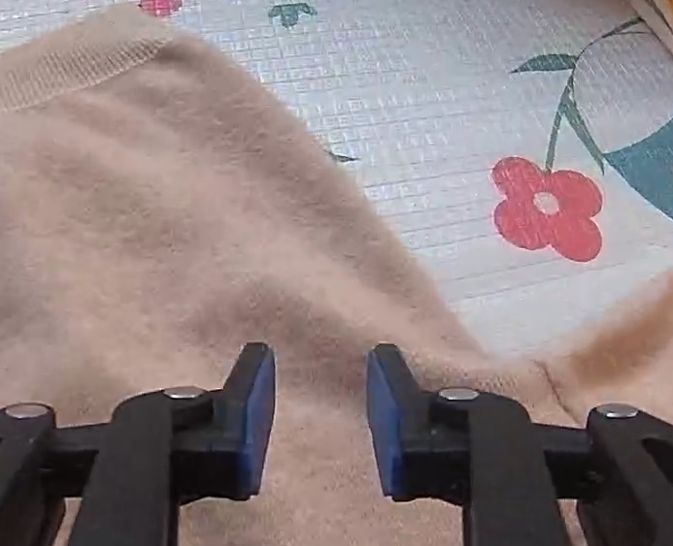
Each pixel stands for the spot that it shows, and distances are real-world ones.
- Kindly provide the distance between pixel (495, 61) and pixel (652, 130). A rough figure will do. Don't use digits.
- nine centimetres
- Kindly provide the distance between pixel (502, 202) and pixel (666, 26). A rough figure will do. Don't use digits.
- nineteen centimetres
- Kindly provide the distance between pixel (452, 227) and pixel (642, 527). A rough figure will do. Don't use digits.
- twenty-four centimetres
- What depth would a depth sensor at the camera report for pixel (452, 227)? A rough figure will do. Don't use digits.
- thirty centimetres
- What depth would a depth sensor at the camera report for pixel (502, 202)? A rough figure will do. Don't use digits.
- thirty-one centimetres
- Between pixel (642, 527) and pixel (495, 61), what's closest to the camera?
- pixel (642, 527)
